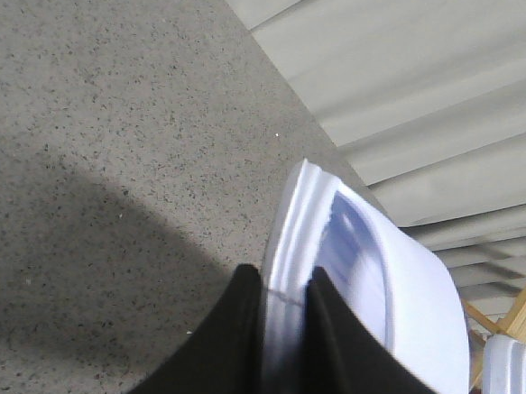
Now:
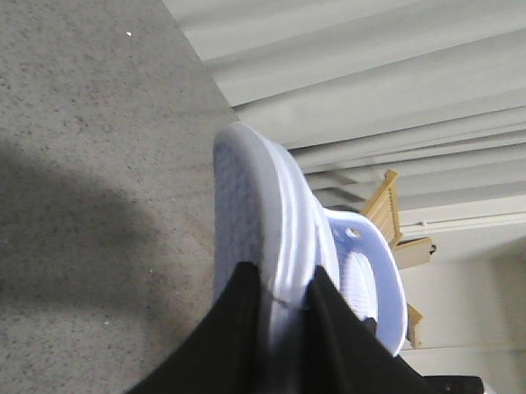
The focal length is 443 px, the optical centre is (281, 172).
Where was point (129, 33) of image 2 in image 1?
[277, 134]
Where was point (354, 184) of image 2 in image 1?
[508, 258]
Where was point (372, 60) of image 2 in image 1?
[516, 128]
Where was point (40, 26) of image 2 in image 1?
[212, 142]
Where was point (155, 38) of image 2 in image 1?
[298, 134]
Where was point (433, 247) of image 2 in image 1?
out of view
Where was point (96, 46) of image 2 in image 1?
[253, 150]
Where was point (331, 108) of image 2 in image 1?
[474, 179]
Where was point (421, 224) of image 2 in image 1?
out of view
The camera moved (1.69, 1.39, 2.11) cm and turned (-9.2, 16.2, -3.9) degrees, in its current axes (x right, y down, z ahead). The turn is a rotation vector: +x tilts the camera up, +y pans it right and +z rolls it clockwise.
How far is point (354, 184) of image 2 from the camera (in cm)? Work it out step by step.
In image 1: (508, 258)
Lens distortion: small
With the camera's turn undone = (508, 258) rotated by (9.2, -16.2, 3.9) degrees = (361, 190)
Disparity in x = 361 - 354 = 7 px, too small to triangulate
Depth ≈ 114.9 cm
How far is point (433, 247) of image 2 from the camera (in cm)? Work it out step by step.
In image 1: out of view, so can't triangulate
Depth ≈ 161.0 cm
